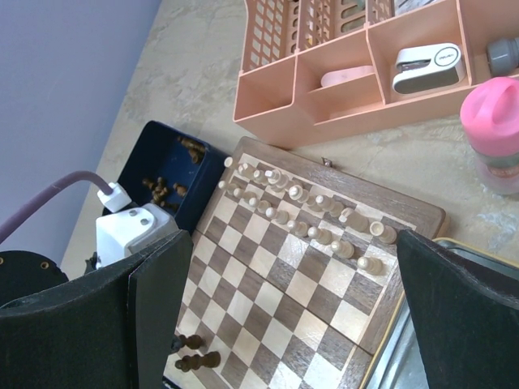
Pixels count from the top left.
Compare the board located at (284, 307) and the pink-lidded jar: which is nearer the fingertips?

The pink-lidded jar.

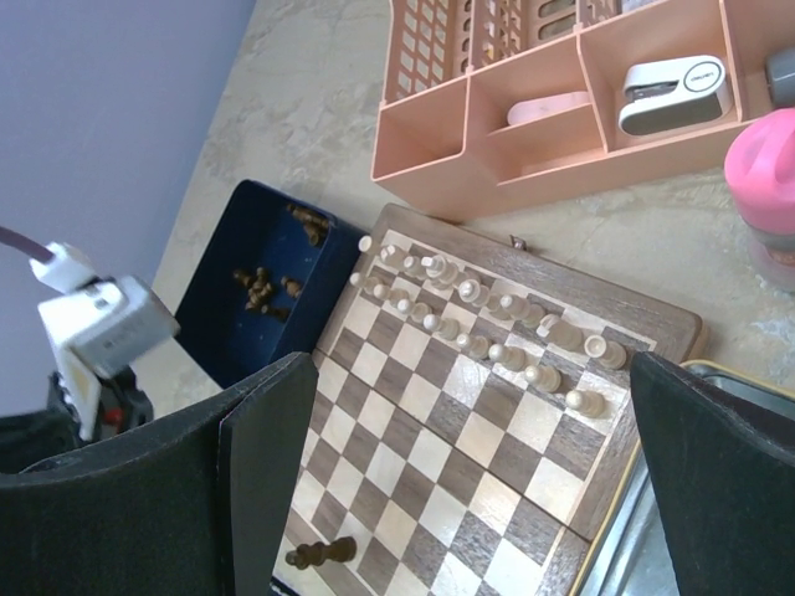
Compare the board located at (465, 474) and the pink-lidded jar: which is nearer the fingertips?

The pink-lidded jar.

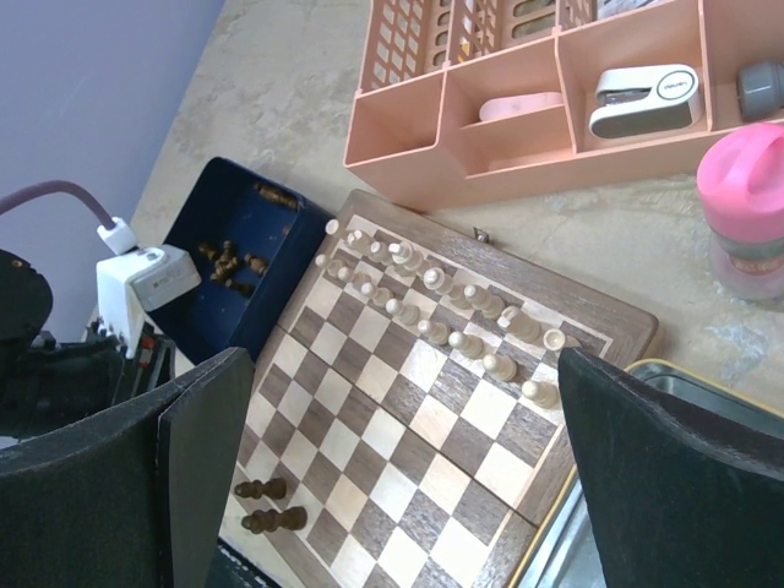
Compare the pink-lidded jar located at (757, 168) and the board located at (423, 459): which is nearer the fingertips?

The pink-lidded jar.

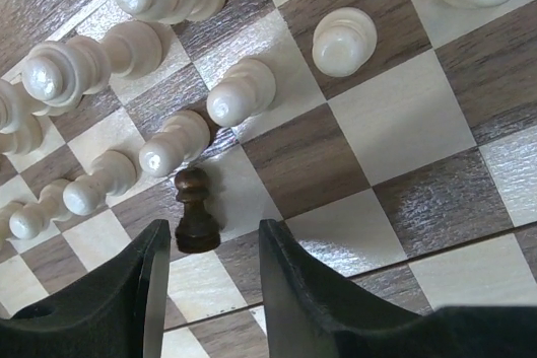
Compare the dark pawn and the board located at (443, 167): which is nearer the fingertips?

The dark pawn.

